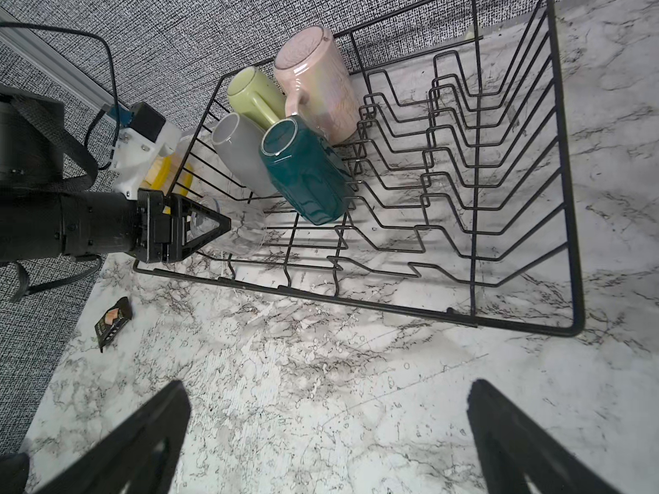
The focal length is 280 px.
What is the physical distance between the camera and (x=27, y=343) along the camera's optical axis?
23.82 inches

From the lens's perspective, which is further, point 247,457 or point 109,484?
point 247,457

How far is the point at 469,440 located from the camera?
0.250 meters

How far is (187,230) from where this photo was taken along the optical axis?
305 millimetres

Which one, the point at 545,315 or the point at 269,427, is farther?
the point at 269,427

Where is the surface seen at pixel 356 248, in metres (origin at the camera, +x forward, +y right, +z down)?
(0.375, 0.035, 0.001)

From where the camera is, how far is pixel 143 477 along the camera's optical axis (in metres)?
0.080

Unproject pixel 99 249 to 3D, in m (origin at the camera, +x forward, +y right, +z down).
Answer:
(0.256, -0.209, 0.002)

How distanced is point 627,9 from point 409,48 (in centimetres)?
25.9

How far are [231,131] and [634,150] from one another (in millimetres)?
444

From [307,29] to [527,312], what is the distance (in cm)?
38.0

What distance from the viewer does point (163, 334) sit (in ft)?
1.593

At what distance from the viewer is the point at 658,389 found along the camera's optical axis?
0.695ft

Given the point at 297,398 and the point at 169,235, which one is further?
the point at 297,398

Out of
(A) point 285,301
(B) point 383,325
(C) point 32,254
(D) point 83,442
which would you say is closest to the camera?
(C) point 32,254

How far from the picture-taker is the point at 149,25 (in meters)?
0.521

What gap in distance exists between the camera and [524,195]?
30.2cm

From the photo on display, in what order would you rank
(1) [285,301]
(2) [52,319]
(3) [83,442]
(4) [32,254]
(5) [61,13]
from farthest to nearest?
(2) [52,319] → (5) [61,13] → (3) [83,442] → (1) [285,301] → (4) [32,254]

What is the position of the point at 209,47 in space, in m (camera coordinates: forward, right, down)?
(0.539, -0.233, -0.362)

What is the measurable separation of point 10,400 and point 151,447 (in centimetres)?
82.9

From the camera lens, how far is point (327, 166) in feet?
0.985

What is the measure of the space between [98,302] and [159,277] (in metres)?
0.205

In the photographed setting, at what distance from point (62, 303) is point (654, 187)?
1.002m
